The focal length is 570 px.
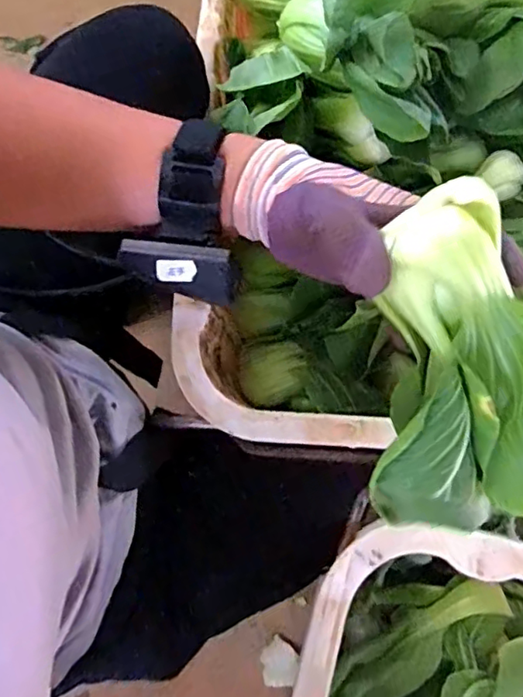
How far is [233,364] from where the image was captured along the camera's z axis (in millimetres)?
585

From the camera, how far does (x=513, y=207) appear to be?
20.01 inches

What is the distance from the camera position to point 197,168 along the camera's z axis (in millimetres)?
311

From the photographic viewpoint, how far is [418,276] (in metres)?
0.245

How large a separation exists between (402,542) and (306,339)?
22.4cm

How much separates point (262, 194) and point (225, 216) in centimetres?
3.3

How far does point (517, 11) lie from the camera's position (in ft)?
1.403

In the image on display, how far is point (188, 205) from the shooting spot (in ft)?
1.051

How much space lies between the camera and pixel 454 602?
19.27 inches

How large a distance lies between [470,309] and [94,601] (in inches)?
13.33

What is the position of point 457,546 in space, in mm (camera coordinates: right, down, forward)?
(140, 134, 408)

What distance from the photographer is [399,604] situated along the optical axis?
514mm

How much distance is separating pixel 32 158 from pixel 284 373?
0.322 m

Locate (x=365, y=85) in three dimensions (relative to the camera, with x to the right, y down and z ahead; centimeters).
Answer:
(7.8, -19.6, 39.3)

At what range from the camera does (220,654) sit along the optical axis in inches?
31.33

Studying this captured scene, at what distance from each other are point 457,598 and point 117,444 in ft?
1.011

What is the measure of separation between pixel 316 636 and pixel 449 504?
18.5cm

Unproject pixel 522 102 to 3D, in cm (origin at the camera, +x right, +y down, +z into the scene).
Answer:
(23.1, -21.9, 46.1)
